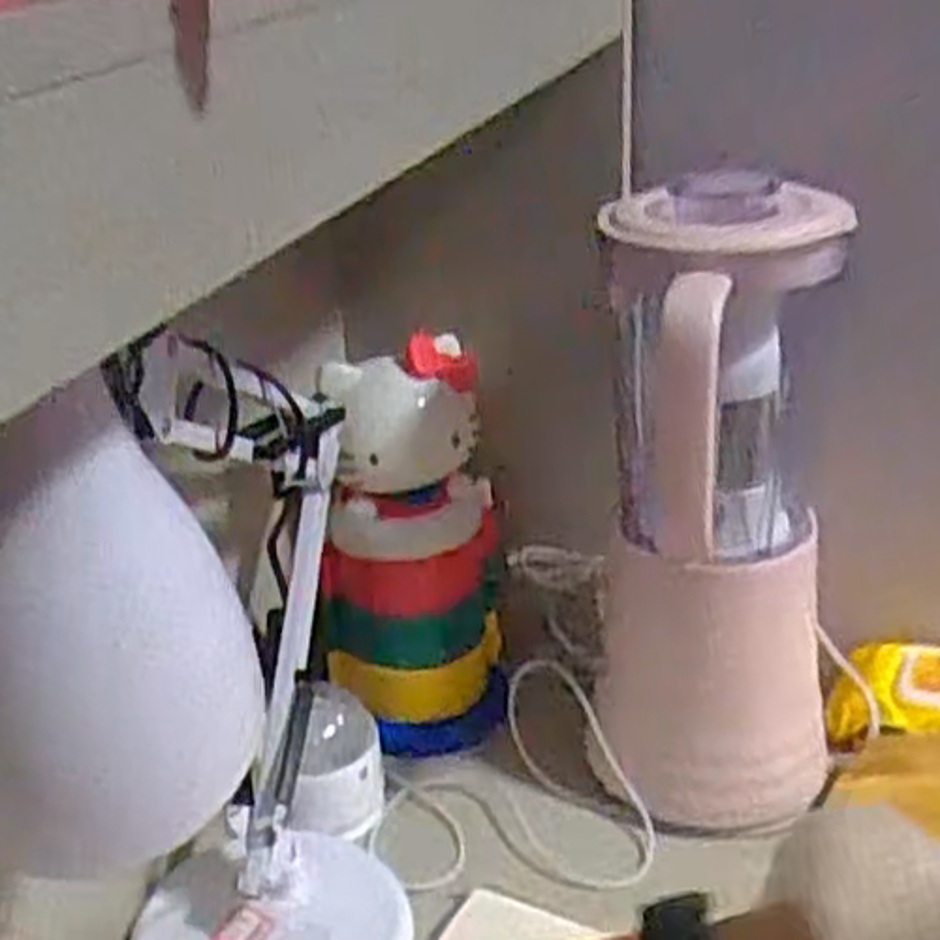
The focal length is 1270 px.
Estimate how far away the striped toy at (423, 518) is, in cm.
79.3
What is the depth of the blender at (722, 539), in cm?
68.3
